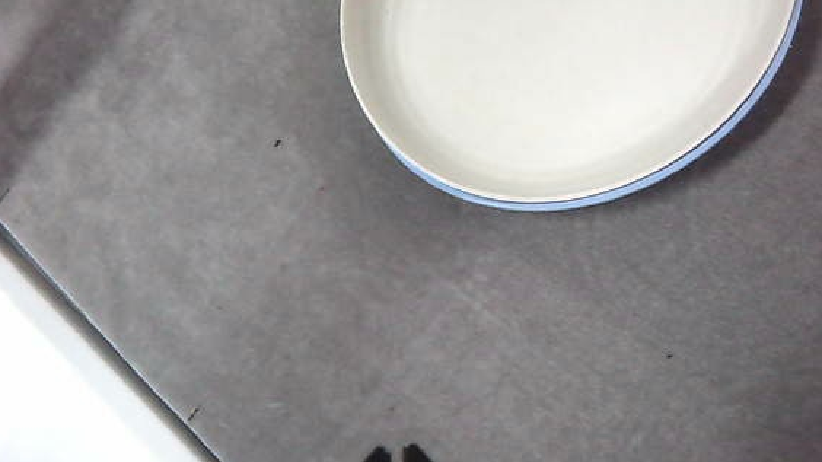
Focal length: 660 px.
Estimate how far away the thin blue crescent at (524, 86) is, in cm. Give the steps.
Actual span ≈ 18.5 cm
Edge pixels: (351, 86), (768, 86)
Apparent span = 768 - 351 = 417 px
Depth = focal length * actual span / apparent span = 660 * 18.5 / 417 = 29.3 cm
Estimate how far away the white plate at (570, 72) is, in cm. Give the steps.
Actual span ≈ 18.5 cm
Edge pixels: (351, 86), (768, 86)
Apparent span = 768 - 351 = 417 px
Depth = focal length * actual span / apparent span = 660 * 18.5 / 417 = 29.3 cm
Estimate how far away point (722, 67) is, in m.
0.28
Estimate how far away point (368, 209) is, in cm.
34.6
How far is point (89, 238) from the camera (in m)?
0.41
